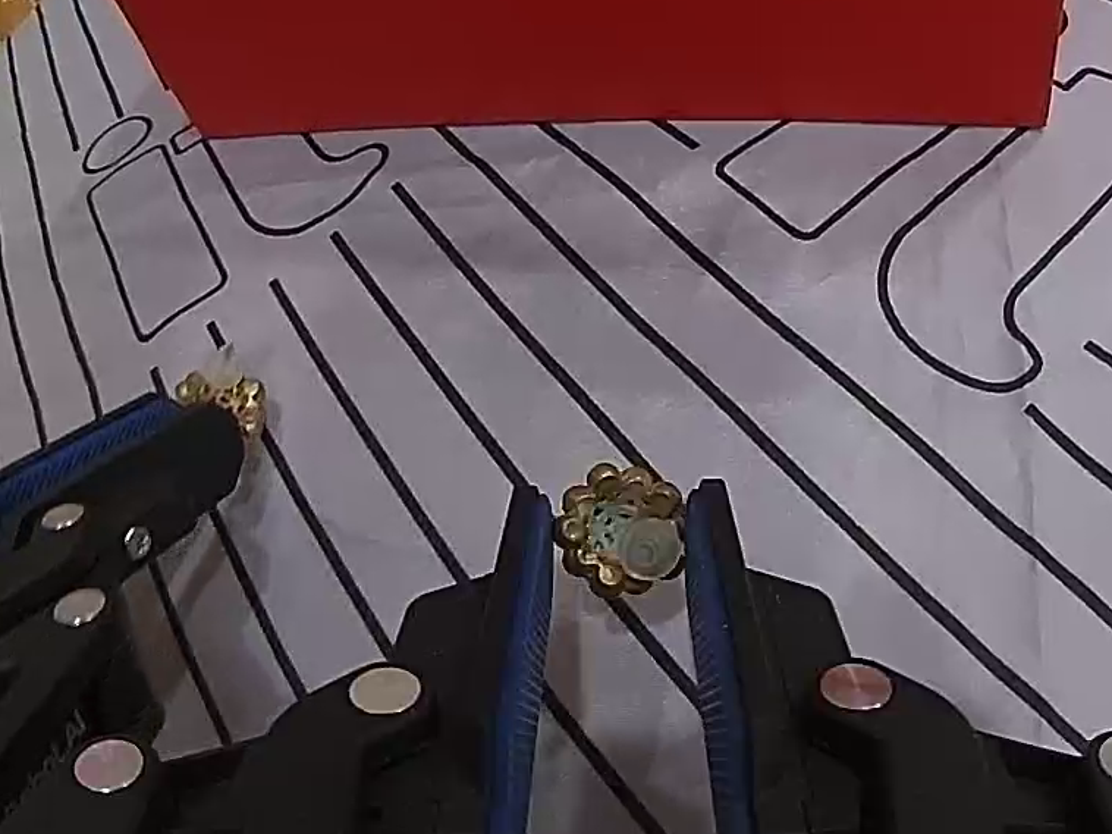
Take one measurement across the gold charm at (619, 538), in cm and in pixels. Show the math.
Actual span ~ 1.9 cm
Edges: (617, 467), (621, 596)
Span in the image = sqrt((621 - 617)**2 + (596 - 467)**2) = 129 px
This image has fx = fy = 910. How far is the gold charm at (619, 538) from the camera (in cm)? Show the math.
Depth = focal length * actual span / span in the image = 910 * 1.9 / 129 = 13.4 cm
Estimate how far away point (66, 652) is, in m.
0.08
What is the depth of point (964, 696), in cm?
12.3
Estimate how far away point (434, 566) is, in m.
0.15
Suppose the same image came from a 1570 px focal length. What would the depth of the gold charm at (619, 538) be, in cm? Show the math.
Depth = focal length * actual span / span in the image = 1570 * 1.9 / 129 = 23.1 cm
